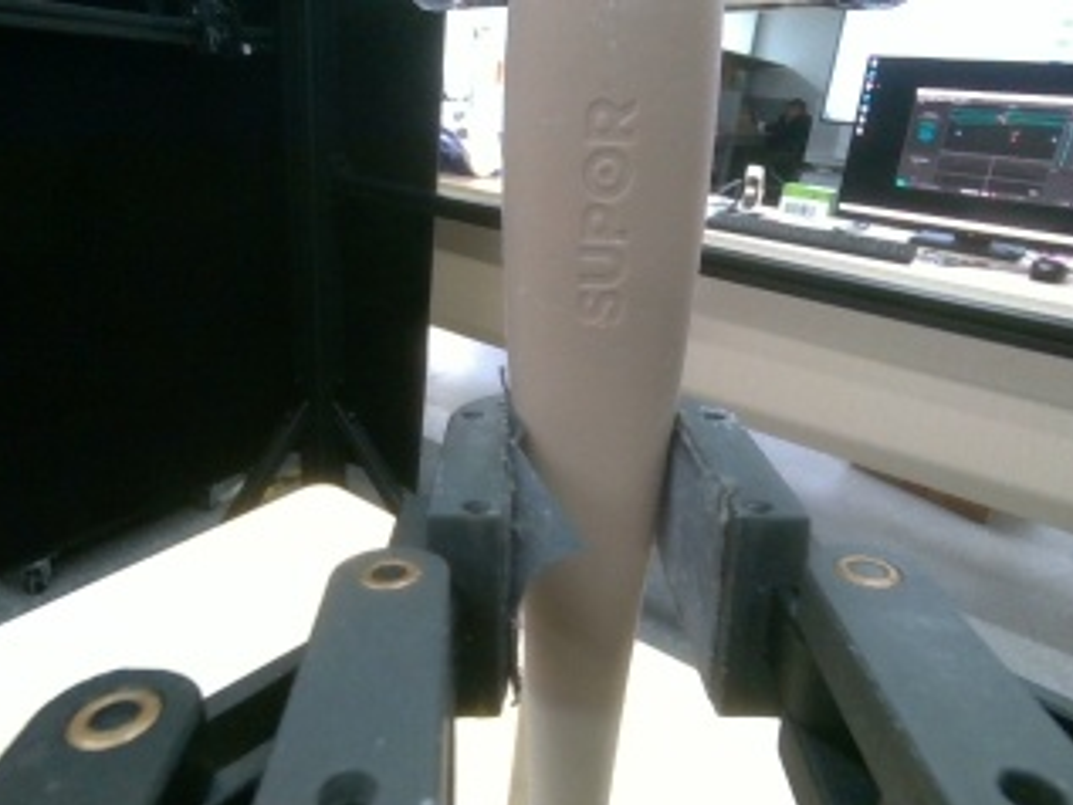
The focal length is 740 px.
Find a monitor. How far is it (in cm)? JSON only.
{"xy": [1006, 150], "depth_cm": 143.6}
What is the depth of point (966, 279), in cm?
123.4
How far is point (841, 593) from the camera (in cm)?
6.8
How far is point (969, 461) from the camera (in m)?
1.322
